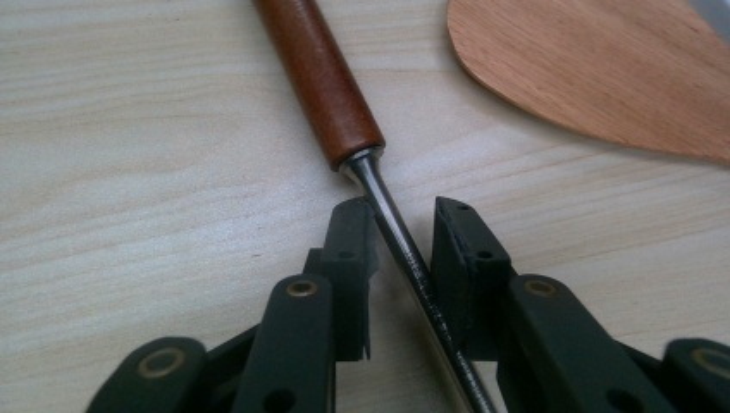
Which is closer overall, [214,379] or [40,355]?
[214,379]

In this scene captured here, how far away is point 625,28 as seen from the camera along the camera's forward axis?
4.86 inches

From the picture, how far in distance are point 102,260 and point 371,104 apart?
92mm

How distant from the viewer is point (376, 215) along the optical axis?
90 mm

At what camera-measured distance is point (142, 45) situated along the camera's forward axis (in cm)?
11.7

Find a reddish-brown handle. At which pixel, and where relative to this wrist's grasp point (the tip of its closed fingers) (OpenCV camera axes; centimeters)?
(317, 81), offset (-2.3, -4.1, -0.9)

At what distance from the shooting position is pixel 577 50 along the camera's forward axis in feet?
0.40

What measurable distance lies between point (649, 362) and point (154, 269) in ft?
0.38

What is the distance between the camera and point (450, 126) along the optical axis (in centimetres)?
12.0

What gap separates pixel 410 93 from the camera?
0.396ft

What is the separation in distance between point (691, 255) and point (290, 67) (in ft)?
0.45

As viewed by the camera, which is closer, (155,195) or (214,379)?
(214,379)

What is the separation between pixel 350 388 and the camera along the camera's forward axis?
4.10 inches

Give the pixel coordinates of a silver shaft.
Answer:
(405, 246)

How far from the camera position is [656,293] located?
115mm

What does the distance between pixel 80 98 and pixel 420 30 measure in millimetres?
110

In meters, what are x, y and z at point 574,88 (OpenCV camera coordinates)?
(0.067, -0.037, 0.119)

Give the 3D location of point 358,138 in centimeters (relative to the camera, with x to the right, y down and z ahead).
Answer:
(-0.1, -1.8, 9.7)
